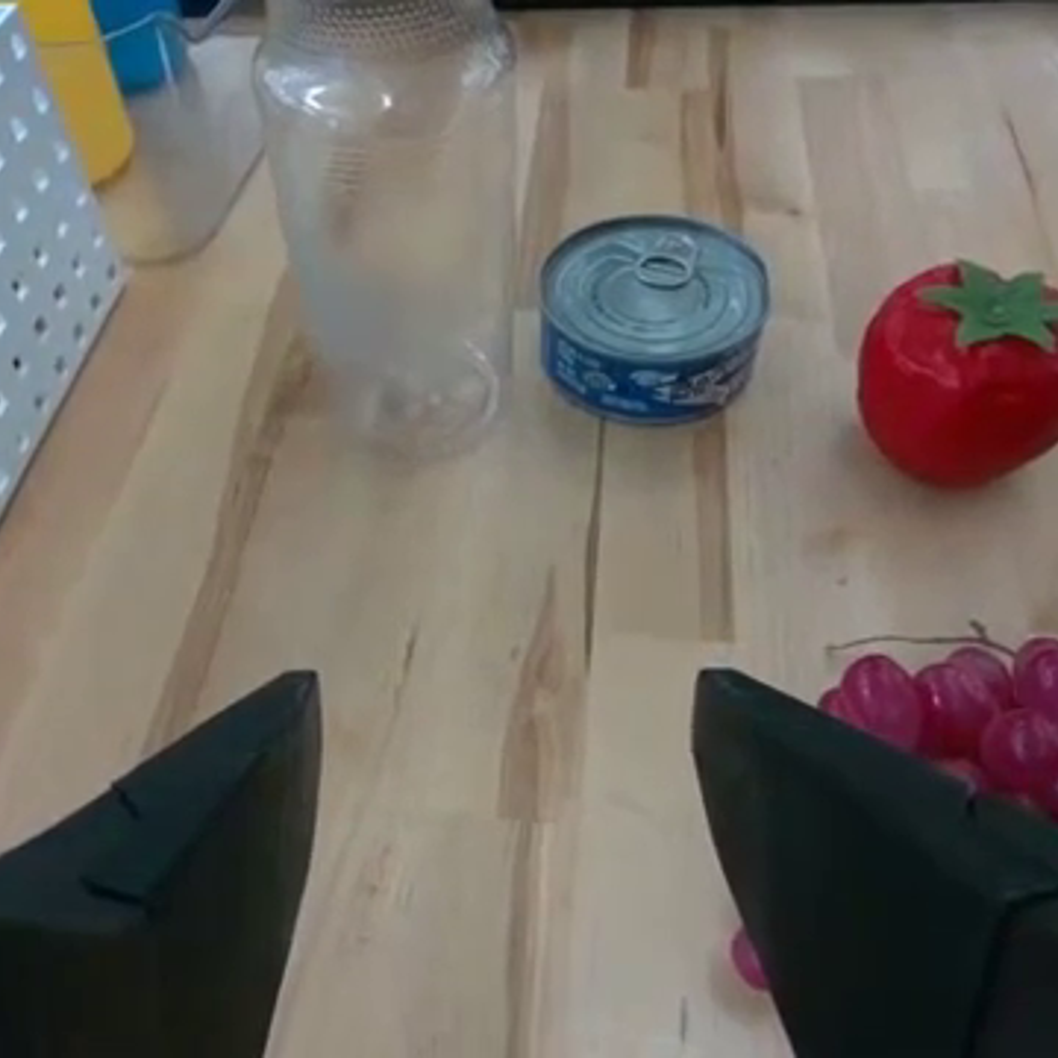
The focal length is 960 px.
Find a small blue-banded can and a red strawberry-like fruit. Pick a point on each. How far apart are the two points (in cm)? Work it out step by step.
Small blue-banded can: at (656, 318), depth ≈ 33.8 cm
Red strawberry-like fruit: at (971, 371), depth ≈ 28.2 cm
Offset in the image plane ≈ 8.5 cm
Depth offset = 33.8 - 28.2 = 5.6 cm
Distance = √(offset in the image plane² + depth offset²) = √(8.5² + 5.6²) = 10.2 cm
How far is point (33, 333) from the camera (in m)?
0.361
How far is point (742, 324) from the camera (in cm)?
33.5
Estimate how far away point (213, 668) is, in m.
0.303
